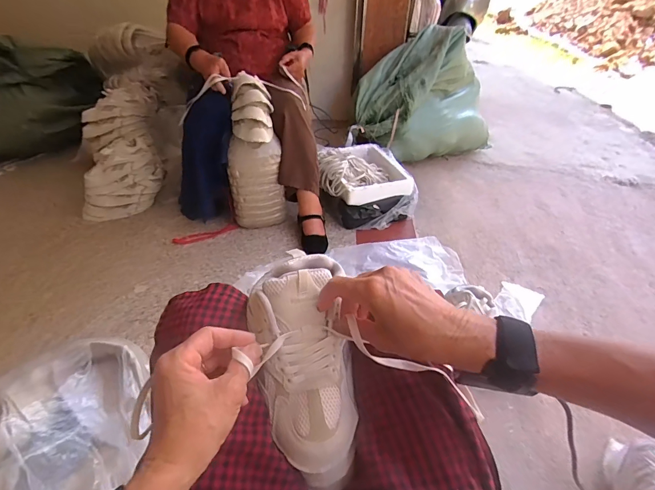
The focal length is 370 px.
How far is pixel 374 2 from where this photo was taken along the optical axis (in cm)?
168.1

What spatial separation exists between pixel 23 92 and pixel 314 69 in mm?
1256

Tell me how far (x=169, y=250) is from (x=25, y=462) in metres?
0.71

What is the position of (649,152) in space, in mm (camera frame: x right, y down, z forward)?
(1804, -519, 2047)

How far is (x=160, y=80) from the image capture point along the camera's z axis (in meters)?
1.51

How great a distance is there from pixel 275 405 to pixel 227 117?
914 mm

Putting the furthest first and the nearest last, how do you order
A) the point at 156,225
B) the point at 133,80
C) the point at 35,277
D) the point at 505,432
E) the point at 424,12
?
the point at 424,12 > the point at 133,80 > the point at 156,225 > the point at 35,277 > the point at 505,432

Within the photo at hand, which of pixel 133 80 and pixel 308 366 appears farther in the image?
pixel 133 80

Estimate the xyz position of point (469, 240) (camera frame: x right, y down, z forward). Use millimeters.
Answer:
(509, -15, 1312)

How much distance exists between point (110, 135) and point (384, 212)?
1.03 metres

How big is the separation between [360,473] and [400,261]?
2.711 feet

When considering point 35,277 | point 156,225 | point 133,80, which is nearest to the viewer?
point 35,277

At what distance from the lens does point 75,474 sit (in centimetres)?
60.0

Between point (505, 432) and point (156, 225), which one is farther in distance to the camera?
point (156, 225)

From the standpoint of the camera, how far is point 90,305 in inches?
39.63

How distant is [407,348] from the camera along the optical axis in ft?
1.06

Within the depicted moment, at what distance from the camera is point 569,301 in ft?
3.80

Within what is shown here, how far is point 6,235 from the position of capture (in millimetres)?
1232

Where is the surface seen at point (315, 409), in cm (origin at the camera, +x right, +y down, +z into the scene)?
(-1.2, 16.3, 36.0)

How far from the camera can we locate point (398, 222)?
1321mm

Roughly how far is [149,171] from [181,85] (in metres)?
0.48

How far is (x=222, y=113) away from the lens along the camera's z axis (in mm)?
1068

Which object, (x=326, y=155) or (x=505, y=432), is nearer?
(x=505, y=432)
